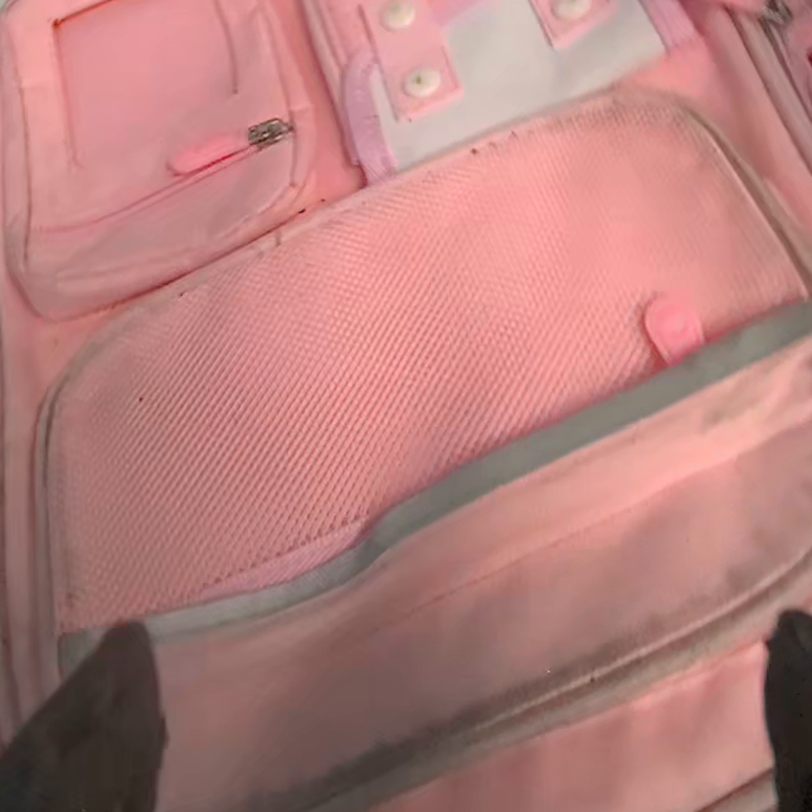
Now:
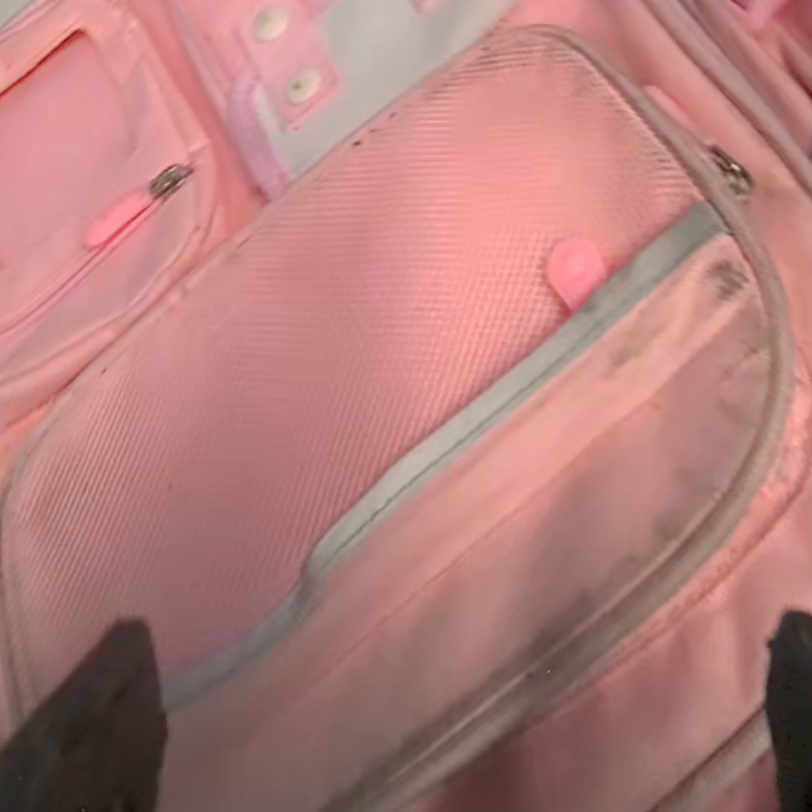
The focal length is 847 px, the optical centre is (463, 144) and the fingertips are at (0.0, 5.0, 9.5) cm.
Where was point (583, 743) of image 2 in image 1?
[608, 753]
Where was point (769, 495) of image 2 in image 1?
out of view
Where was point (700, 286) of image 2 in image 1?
[798, 372]
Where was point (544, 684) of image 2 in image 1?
[607, 690]
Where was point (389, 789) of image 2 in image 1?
[437, 753]
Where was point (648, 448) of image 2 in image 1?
[728, 504]
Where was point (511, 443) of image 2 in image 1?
[597, 467]
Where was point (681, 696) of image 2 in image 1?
[707, 733]
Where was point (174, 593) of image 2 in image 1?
[229, 520]
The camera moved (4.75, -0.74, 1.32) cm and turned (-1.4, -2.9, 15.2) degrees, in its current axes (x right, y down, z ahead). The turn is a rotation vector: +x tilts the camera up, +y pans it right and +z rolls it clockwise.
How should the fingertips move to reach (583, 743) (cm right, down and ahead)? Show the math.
Same point in image 1: (608, 753)
Lens distortion: small
With the camera's turn undone = (608, 753) rotated by (1.4, 2.9, -15.2) degrees = (802, 667)
Disparity in x = 802 − 583 = 219 px
Pixels from centre = 802 − 463 = 339 px
Depth = (focal length × move right − pixels from centre × move ahead) ÷ disparity = (847 × 4.75 − 339 × 1.32) ÷ 219 = (4023.25 − 447.48) ÷ 219 = 3575.77 ÷ 219 = 16.3 cm
Right of the camera ≈ 2.3 cm
Down from the camera ≈ 10.8 cm
From the fingertips = (right, down, depth) − fingertips = (2.3, 10.8, 16.3) − (0.0, 5.0, 9.5) = (2.3, 5.8, 6.8) cm
Would closing now pinch that exact spot? no
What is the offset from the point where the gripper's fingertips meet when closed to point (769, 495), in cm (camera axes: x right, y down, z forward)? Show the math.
Same point in image 1: out of view, so can't triangulate
Estimated depth ≈ 16.8 cm
Right of the camera ≈ 6.1 cm
Down from the camera ≈ 6.5 cm
From the fingertips = (right, down, depth) − fingertips = (6.1, 6.5, 16.8) − (0.0, 5.0, 9.5) = (6.1, 1.5, 7.3) cm
Would closing now pinch that exact spot? no
